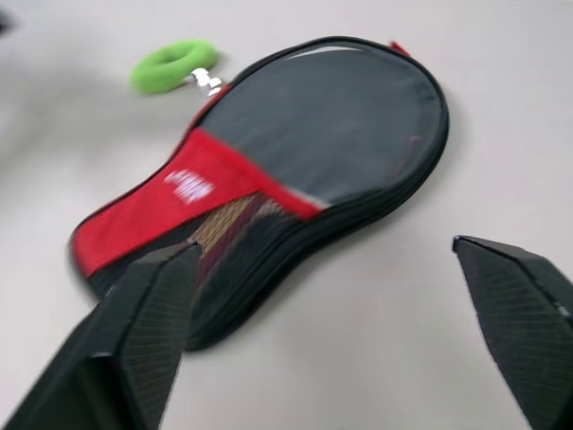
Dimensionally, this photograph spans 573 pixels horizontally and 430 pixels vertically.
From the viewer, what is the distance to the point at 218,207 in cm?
23.5

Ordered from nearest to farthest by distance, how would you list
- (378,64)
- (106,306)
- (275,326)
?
1. (106,306)
2. (275,326)
3. (378,64)

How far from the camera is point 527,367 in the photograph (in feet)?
0.235

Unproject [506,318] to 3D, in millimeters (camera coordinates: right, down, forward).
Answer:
(47, 22, 79)

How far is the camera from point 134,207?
243mm

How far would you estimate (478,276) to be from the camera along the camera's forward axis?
3.63 inches

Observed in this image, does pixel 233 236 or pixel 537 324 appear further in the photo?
pixel 233 236

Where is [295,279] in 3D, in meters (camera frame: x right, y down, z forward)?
(0.006, 0.038, 0.219)

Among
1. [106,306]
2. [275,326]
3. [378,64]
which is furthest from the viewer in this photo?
[378,64]

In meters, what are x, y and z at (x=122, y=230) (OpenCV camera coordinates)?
(-0.102, 0.010, 0.234)

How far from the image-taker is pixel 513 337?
0.076 meters

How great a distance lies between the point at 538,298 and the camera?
0.068 m

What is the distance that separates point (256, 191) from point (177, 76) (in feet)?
0.548

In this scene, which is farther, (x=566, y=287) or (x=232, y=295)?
(x=232, y=295)

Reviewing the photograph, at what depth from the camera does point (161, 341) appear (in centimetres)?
7.2

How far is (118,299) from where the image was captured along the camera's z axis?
67 millimetres

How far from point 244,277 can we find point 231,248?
0.020m

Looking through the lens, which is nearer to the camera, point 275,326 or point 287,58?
point 275,326

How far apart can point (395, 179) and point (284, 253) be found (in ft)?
0.280

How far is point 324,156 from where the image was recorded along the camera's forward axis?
0.258 metres

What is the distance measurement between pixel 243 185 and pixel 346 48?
16.3cm

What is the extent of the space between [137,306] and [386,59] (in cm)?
29.5

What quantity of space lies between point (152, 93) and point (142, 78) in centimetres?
1.6
